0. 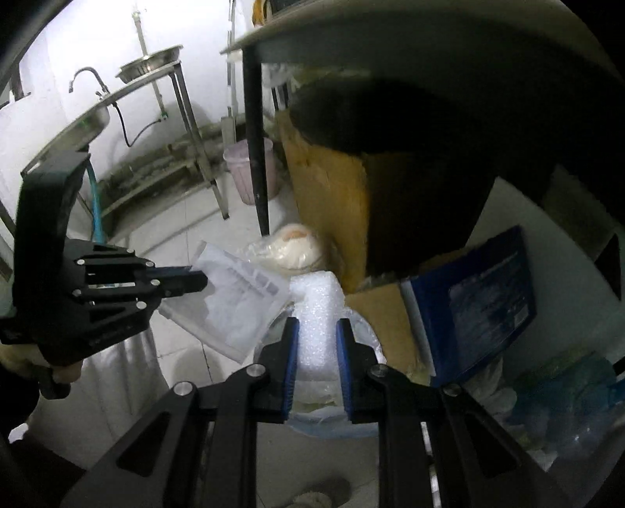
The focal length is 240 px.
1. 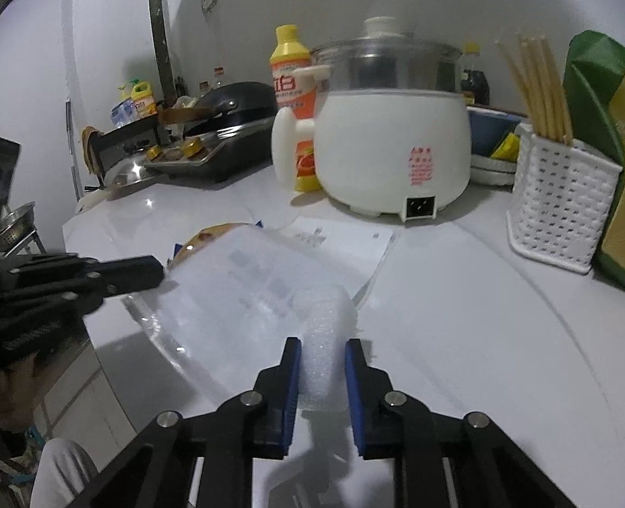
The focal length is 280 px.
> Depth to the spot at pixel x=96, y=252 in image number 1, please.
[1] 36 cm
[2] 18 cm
[1]
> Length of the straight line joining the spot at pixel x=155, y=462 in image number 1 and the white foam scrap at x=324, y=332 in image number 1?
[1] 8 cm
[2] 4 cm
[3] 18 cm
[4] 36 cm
[1]
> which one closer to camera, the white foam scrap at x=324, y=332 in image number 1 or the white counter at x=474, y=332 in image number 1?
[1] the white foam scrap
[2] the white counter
[1]
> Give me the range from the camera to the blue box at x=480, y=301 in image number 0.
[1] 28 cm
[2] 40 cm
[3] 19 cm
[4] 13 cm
[1]
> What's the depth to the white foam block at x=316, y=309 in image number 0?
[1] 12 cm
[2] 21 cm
[1]
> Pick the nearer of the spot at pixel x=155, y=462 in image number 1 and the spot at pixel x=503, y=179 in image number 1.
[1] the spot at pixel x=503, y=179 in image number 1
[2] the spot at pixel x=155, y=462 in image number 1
[2]
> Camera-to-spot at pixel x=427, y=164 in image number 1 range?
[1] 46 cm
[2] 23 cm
[2]
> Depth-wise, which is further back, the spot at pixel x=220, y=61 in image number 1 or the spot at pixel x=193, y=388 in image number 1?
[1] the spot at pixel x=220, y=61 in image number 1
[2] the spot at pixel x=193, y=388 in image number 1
[1]
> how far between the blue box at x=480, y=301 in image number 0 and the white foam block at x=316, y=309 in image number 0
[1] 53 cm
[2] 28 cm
[2]
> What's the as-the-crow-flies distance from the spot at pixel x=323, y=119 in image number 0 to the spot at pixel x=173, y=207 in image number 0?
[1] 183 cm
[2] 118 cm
[2]
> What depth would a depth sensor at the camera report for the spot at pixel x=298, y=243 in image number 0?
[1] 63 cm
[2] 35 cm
[1]
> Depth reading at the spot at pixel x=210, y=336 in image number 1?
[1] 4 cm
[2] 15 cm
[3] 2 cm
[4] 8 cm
[2]
